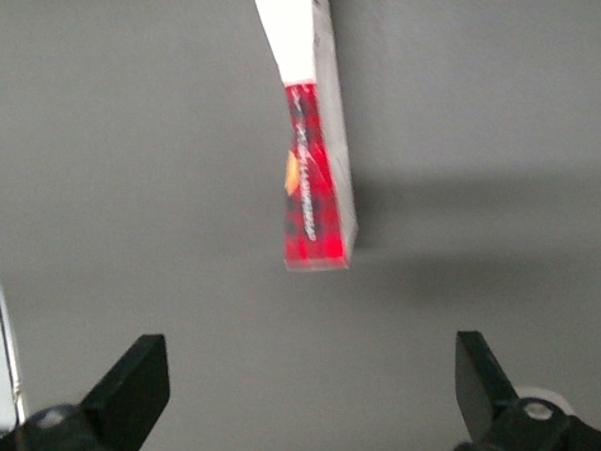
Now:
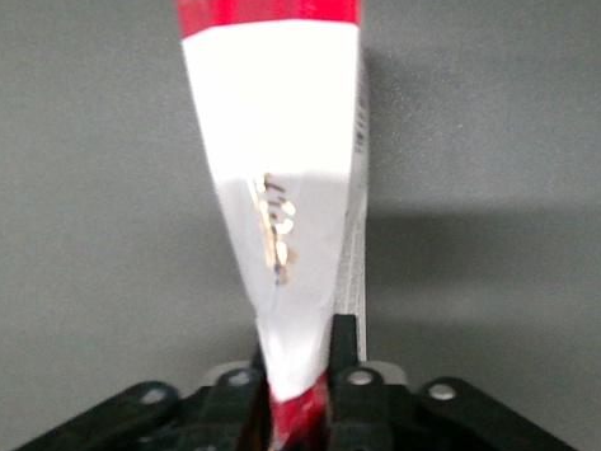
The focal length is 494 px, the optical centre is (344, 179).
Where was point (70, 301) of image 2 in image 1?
[188, 109]
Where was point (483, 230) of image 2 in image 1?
[394, 61]
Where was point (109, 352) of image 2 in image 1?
[210, 134]
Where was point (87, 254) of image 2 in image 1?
[195, 84]
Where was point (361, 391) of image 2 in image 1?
on the gripper
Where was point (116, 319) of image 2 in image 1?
[212, 117]
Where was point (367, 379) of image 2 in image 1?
on the gripper
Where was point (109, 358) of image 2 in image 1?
[210, 137]
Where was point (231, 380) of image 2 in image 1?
on the gripper
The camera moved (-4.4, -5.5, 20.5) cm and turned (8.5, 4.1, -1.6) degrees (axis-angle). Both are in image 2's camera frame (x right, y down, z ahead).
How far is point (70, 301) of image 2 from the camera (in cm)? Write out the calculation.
In image 1: (188, 109)
Lens distortion: small
Corrected for the turn = (188, 109) rotated by (-8.5, -4.1, 1.6) degrees = (151, 177)
Shift in y = 177 - 301 = -124 px
Pixels from centre = 177 - 179 = -2 px
Depth = (focal length * move down - pixels from centre * move ahead) / shift = (494 * (-5.5) - (-2) * 20.5) / (-124) = (-2717 - (-41)) / (-124) = -2676 / (-124) = 21.6 cm
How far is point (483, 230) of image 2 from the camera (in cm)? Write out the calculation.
In image 1: (394, 61)
Lens distortion: small
Corrected for the turn = (394, 61) rotated by (-8.5, -4.1, 1.6) degrees = (360, 138)
Shift in x = 360 - 483 = -123 px
Pixels from centre = 360 - 344 = 16 px
Depth = (focal length * move right - pixels from centre * move ahead) / shift = (494 * (-4.4) - 16 * 20.5) / (-123) = (-2173.6 - 328) / (-123) = -2501.6 / (-123) = 20.3 cm
